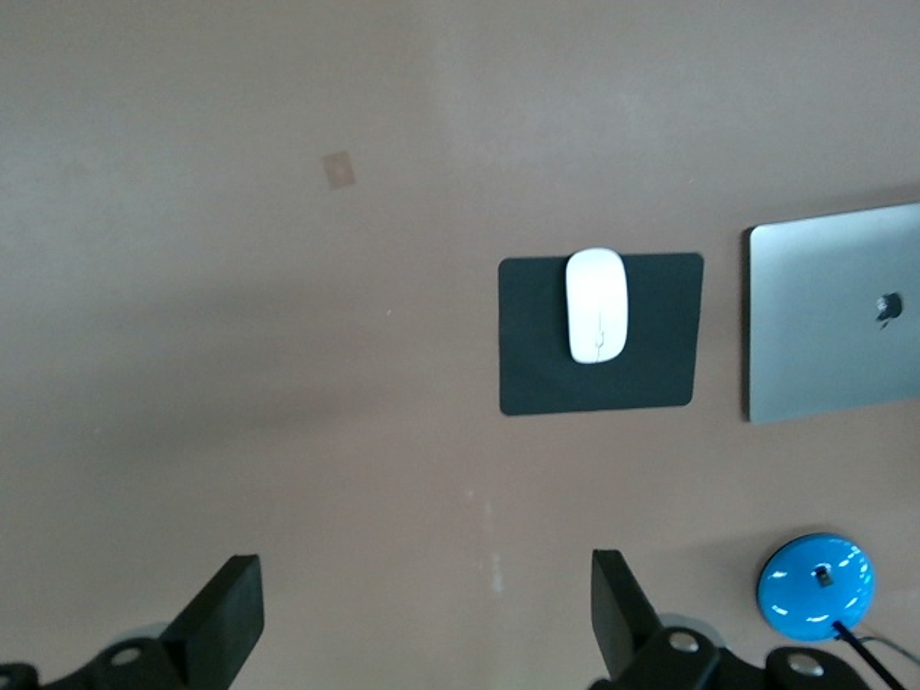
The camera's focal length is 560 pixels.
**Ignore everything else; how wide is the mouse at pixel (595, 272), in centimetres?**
5.8 cm.

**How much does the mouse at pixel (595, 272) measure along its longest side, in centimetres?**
11.3 cm.

